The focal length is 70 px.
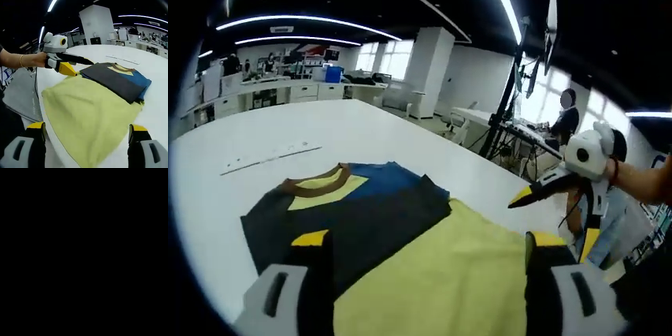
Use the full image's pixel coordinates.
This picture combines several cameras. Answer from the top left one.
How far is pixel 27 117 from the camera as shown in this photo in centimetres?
17.1

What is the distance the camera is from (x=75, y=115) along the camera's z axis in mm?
200

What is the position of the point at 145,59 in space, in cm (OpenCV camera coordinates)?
(49.6, -21.8, 43.0)

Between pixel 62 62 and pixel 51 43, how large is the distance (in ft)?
0.308

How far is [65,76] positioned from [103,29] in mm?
3034

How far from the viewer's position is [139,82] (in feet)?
0.773

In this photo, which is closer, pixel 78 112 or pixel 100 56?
pixel 78 112

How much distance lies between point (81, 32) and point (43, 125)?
12.726 ft

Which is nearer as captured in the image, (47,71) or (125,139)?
(125,139)

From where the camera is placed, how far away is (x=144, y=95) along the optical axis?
19.0cm

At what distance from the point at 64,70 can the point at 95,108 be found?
134mm

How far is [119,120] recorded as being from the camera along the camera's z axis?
0.506 ft

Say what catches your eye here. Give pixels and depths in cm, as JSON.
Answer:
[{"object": "strip", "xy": [124, 59], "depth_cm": 45.4}, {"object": "yellow hem", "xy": [85, 115], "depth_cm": 19.2}]

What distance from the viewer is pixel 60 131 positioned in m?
0.165

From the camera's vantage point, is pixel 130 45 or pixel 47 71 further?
pixel 130 45

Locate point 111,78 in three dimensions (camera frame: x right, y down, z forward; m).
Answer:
(0.114, -0.023, 0.297)

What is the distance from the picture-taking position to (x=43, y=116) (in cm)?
21.8

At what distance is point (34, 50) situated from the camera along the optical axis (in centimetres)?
463.0
